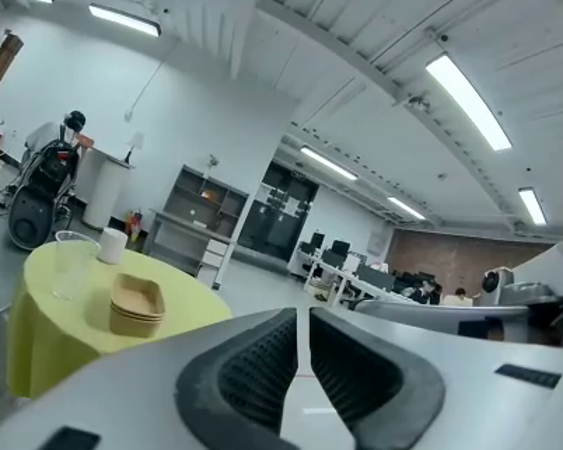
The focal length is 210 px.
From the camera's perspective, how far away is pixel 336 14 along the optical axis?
4.059ft

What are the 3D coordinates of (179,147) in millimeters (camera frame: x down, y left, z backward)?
(-908, 1238, -2341)

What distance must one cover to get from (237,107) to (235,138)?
42.7cm

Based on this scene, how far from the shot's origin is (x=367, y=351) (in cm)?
8.1

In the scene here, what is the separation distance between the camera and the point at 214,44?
6.890ft

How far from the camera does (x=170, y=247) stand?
235.6 centimetres

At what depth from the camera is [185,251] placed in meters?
2.405

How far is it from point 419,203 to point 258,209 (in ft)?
11.941

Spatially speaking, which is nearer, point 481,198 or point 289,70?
point 289,70

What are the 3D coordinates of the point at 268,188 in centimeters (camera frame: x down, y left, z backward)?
(-74.6, 27.9, -428.8)

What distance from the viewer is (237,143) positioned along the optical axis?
2.529m

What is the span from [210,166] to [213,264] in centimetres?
113.1

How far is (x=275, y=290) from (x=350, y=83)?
130.48 inches

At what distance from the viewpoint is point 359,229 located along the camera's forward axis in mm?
4617

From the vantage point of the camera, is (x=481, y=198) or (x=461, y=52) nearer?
(x=461, y=52)

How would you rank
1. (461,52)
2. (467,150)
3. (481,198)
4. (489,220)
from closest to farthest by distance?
(461,52) < (467,150) < (481,198) < (489,220)

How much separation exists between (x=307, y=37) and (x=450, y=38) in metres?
1.182

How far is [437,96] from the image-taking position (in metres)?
1.555

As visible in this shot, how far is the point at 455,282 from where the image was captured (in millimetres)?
3851

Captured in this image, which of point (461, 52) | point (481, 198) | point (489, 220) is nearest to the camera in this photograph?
point (461, 52)

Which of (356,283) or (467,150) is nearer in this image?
(467,150)

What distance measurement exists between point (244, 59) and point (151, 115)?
4.449 ft

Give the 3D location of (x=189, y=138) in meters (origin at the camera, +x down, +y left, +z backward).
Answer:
(-1.039, 1.133, -2.361)
